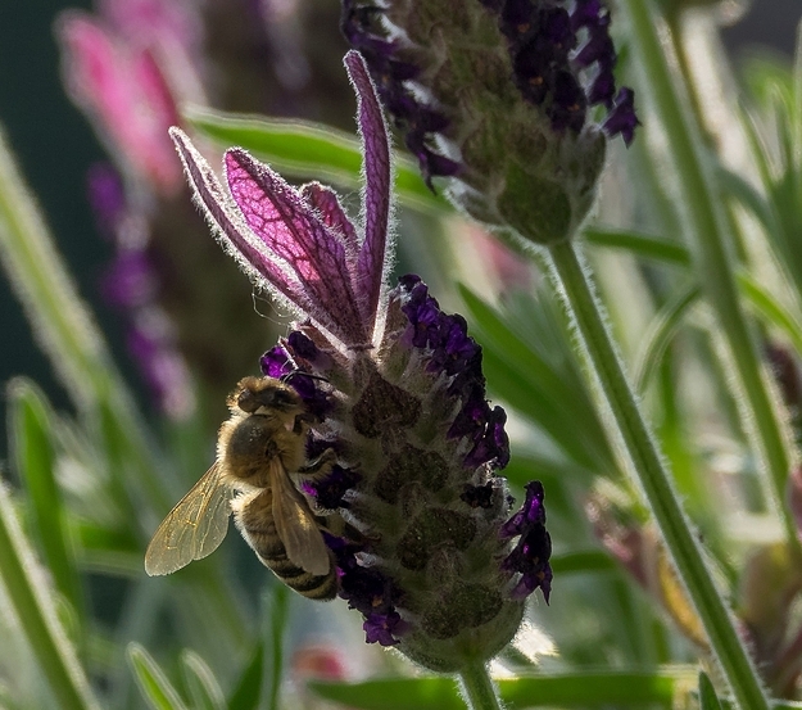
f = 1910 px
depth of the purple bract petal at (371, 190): 10.2 centimeters.
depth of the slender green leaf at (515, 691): 12.4 centimeters.
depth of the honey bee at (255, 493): 11.5 centimeters.
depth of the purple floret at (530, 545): 10.5 centimeters.
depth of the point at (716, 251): 13.6 centimeters.
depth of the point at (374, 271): 10.4 centimeters.
